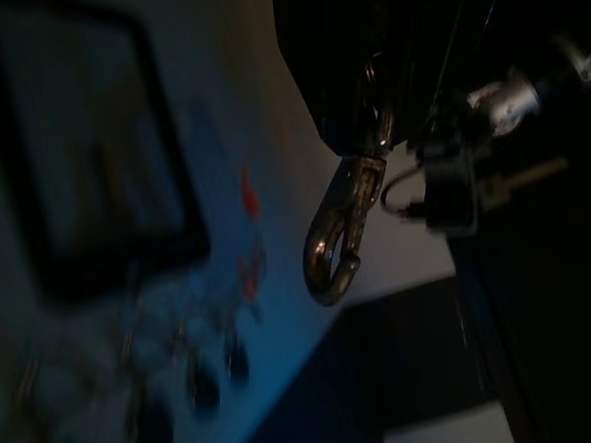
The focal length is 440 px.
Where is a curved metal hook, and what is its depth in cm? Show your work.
Location: (355, 186)
Opposite edges: (319, 301), (358, 156)
Size in pixels = sqrt((358 - 319)^2 + (301 - 156)^2) = 150 px
True size: about 3.2 cm
Distance = focal length * true size / size in pixels = 440 * 3.2 / 150 = 9.4 cm
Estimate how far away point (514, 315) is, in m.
0.804
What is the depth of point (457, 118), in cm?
39.5
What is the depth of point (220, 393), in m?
0.214
